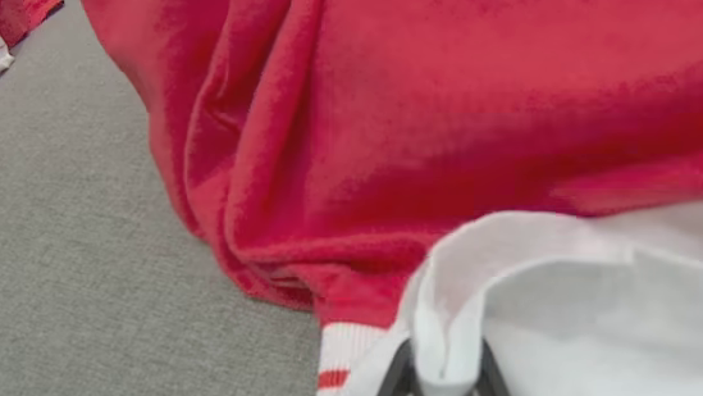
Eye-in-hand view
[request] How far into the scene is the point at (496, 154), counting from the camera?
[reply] 11 cm
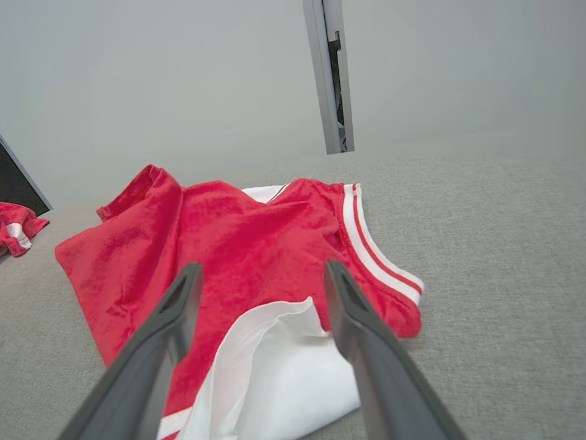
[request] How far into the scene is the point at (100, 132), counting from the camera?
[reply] 77 cm
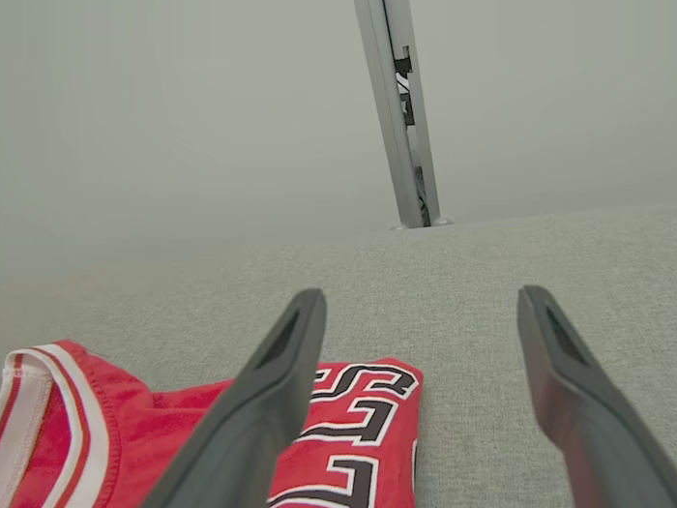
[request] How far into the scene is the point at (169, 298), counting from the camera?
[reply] 45 cm
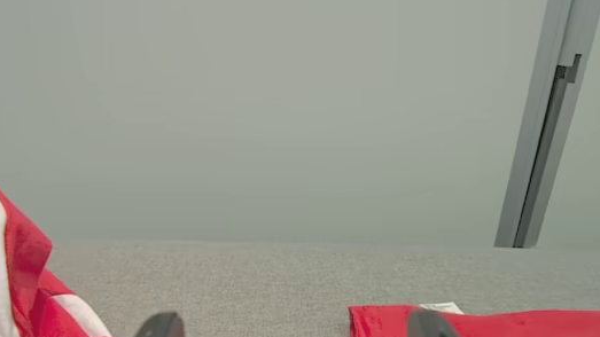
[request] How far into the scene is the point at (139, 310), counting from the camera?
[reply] 36 cm
